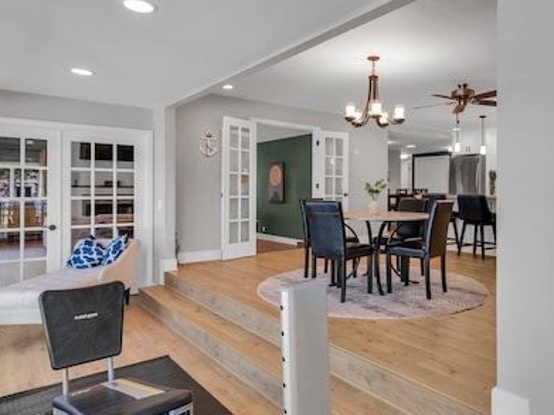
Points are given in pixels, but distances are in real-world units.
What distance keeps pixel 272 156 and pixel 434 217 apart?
247 inches

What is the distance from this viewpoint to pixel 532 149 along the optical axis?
61.5 inches

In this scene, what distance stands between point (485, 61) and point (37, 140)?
16.2ft

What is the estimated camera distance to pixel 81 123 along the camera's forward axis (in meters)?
5.39

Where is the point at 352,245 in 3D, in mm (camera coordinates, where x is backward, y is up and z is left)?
(-4047, -358, -721)

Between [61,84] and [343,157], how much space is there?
13.8 ft

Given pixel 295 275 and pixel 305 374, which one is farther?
pixel 295 275

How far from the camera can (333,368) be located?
2.78m

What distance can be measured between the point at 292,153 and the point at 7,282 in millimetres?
5259

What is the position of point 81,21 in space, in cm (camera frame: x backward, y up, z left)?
(-291, 118, 121)

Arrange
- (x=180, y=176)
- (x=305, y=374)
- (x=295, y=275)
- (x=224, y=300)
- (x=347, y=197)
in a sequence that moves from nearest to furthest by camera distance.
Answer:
(x=305, y=374) < (x=224, y=300) < (x=295, y=275) < (x=180, y=176) < (x=347, y=197)

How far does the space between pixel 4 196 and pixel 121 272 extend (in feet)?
5.18

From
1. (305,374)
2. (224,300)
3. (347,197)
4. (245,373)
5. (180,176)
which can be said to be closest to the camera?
(305,374)

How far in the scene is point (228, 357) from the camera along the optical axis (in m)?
3.44

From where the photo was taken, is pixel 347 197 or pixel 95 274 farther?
pixel 347 197

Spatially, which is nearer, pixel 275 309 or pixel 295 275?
pixel 275 309

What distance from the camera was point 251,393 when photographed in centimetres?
305

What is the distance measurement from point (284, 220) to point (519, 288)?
7.36m

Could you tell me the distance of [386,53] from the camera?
388 centimetres

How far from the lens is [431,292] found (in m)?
3.95

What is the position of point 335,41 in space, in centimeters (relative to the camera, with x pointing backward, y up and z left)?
(-364, 144, -51)

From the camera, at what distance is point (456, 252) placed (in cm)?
637

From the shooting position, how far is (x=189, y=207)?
5989mm
